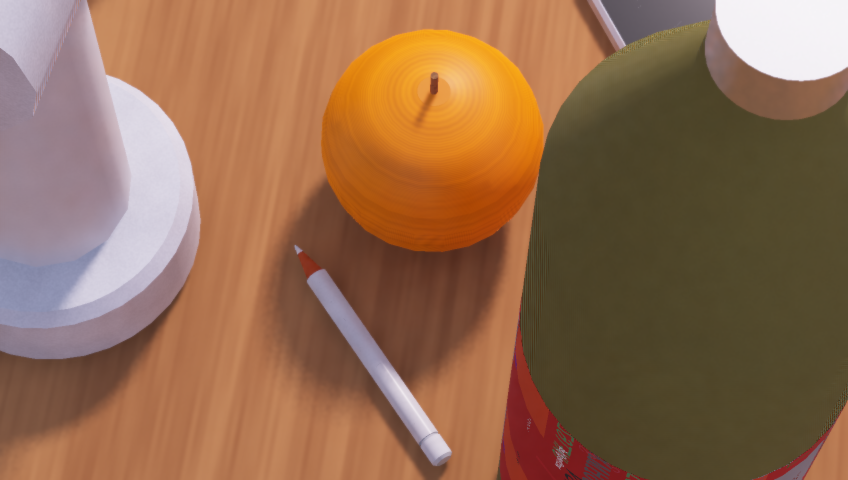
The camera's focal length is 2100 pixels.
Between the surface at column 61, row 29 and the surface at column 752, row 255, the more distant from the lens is the surface at column 61, row 29.
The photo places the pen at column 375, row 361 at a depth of 694 mm.
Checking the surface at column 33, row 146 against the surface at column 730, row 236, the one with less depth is the surface at column 730, row 236.
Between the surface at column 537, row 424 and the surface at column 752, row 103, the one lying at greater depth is the surface at column 537, row 424.
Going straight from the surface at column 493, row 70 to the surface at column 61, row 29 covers 182 mm.
